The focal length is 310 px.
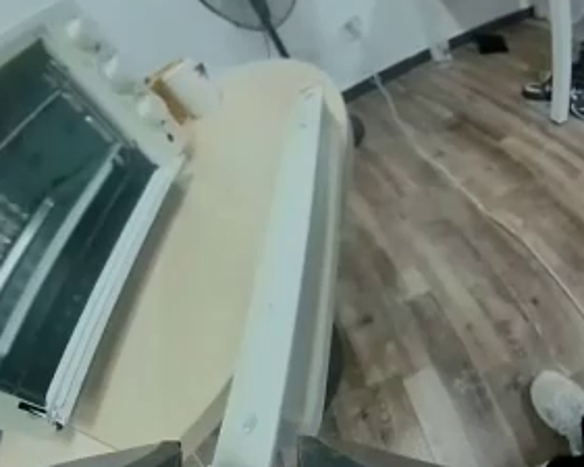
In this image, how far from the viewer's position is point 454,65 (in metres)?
1.780

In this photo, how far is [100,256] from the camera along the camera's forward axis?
311mm

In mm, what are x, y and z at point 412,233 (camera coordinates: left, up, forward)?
(-442, 6, 1159)

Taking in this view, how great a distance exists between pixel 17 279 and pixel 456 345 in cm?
102.6

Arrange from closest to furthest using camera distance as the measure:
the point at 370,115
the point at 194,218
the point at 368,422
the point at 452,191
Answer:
the point at 194,218
the point at 368,422
the point at 452,191
the point at 370,115

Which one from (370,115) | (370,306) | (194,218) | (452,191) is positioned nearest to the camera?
(194,218)

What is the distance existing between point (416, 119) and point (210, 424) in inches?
67.58

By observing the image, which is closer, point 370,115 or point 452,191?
point 452,191

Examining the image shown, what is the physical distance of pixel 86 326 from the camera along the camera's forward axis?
0.814ft

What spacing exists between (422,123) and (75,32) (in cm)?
157.1

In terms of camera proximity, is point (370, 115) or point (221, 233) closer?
point (221, 233)

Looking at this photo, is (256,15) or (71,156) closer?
(71,156)

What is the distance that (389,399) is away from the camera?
81.1cm

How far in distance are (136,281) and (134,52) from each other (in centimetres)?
156.3

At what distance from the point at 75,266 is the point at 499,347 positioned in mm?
993

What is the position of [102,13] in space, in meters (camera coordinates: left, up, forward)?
(0.832, 1.093, 1.210)

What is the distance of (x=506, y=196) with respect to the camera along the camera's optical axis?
108.7cm

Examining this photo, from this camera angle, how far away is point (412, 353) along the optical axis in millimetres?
874

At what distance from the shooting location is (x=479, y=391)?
0.734 meters

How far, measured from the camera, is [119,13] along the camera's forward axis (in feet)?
4.066

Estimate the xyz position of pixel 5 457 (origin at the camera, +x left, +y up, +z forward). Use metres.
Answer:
(0.331, -0.257, 0.214)

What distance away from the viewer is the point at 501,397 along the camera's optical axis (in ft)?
2.287

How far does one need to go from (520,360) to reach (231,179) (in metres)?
0.877
